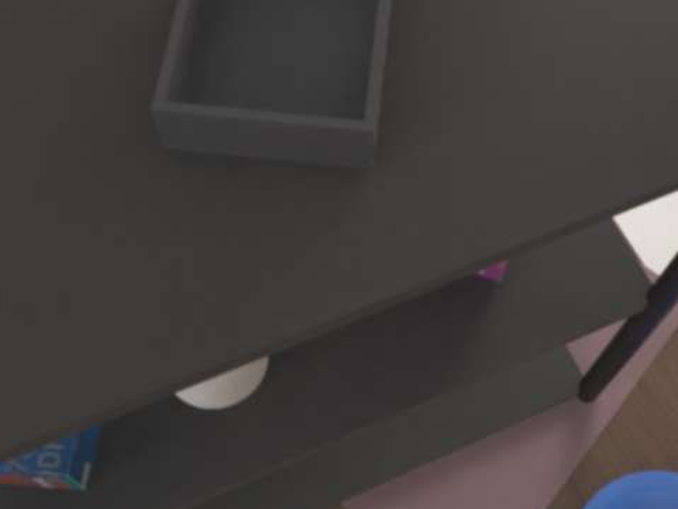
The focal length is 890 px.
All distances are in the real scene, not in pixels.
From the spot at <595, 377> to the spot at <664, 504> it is 0.114 metres.
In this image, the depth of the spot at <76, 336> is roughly 0.346 metres.
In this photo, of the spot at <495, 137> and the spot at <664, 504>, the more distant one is the spot at <664, 504>.
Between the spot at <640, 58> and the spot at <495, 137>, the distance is 0.084 metres.
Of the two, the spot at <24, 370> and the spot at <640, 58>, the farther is the spot at <640, 58>.
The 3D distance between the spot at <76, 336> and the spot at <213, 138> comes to 0.096 metres.
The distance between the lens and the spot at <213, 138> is 0.372 metres.
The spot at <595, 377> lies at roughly 0.672 metres from the camera.
